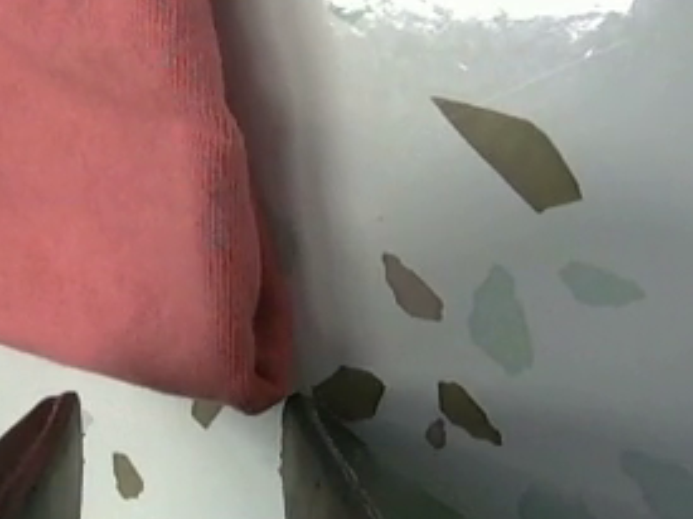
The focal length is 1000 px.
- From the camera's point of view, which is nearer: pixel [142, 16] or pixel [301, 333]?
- Pixel [142, 16]
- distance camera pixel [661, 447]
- About 116 mm
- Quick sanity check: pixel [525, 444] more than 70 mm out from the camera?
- Yes
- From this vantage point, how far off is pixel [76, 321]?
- About 149 mm
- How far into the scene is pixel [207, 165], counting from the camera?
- About 123 mm
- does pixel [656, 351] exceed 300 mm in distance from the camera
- No
